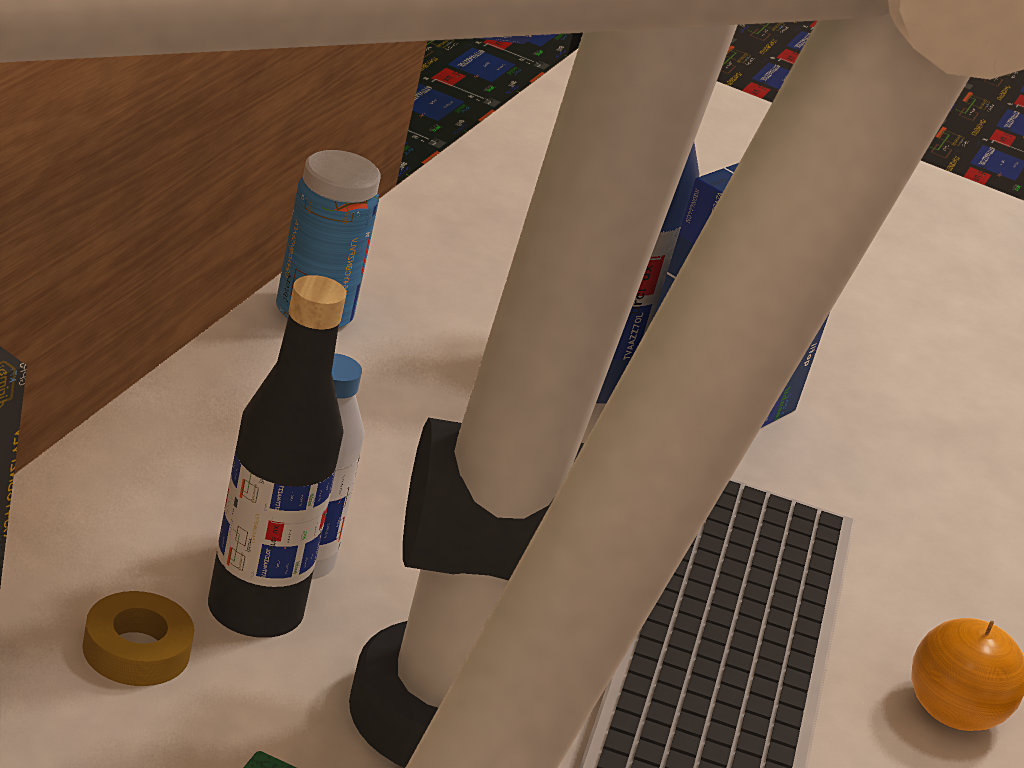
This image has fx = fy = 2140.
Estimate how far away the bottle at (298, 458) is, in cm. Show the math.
True size ≈ 5.9 cm
Edges: (236, 445), (335, 466)
Size in the image = √((335 − 236)² + (466 − 445)²) = 101 px
Depth = focal length × true size ÷ size in the image = 2140 × 5.9 ÷ 101 = 125.0 cm
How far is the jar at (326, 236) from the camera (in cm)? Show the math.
True size ≈ 5.9 cm
Edges: (289, 229), (368, 244)
Size in the image = √((368 − 289)² + (244 − 229)²) = 80 px
Depth = focal length × true size ÷ size in the image = 2140 × 5.9 ÷ 80 = 157.8 cm
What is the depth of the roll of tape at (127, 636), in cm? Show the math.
True size ≈ 6.2 cm
Edges: (85, 629), (191, 647)
Size in the image = √((191 − 85)² + (647 − 629)²) = 108 px
Depth = focal length × true size ÷ size in the image = 2140 × 6.2 ÷ 108 = 122.9 cm
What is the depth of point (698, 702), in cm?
131.5
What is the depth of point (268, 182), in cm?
206.2
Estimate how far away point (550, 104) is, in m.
2.04
